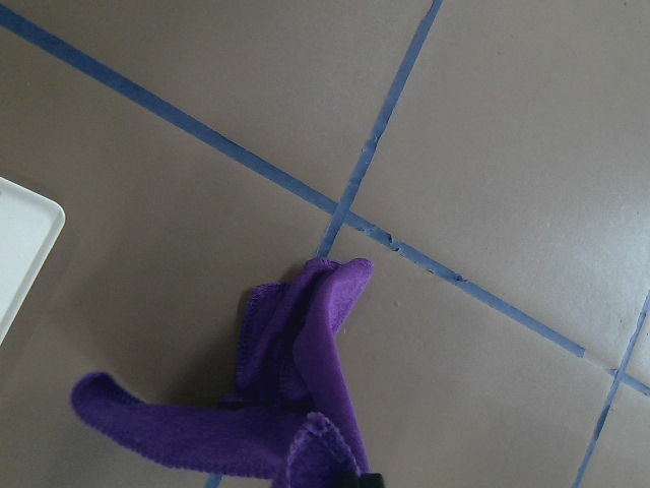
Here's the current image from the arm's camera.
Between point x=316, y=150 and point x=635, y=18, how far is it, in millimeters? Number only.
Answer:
382
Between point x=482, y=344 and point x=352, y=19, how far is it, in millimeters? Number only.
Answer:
293
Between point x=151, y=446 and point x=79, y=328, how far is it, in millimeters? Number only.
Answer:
90
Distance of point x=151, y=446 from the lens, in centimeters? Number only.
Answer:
24.0
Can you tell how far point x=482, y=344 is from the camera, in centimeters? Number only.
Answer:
42.7
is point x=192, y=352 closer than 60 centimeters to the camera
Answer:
Yes
